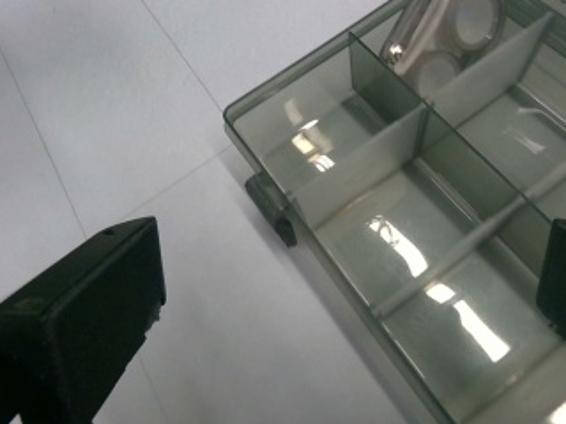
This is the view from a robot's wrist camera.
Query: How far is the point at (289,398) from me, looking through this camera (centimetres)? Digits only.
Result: 15.2
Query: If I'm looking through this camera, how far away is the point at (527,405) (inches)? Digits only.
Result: 5.2
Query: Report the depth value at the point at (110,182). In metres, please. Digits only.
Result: 0.209
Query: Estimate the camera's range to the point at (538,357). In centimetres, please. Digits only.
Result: 13.7
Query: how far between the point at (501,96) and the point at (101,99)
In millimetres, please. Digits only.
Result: 216
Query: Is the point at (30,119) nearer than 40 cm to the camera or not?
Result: Yes.
